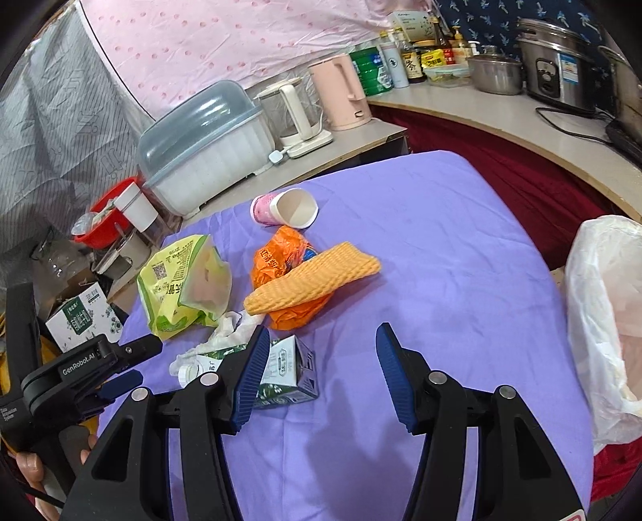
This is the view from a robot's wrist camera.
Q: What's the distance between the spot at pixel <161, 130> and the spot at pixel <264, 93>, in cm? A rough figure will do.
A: About 32 cm.
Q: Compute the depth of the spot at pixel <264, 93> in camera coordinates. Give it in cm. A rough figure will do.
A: About 54 cm.
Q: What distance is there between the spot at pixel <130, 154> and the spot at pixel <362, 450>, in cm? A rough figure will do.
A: About 100 cm.
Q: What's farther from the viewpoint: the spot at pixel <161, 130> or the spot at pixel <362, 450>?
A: The spot at pixel <161, 130>.
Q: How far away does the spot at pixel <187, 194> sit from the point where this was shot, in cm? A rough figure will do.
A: About 61 cm.
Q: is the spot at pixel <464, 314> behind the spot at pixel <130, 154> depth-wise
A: No.
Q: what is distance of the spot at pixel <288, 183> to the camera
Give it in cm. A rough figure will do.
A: About 56 cm.
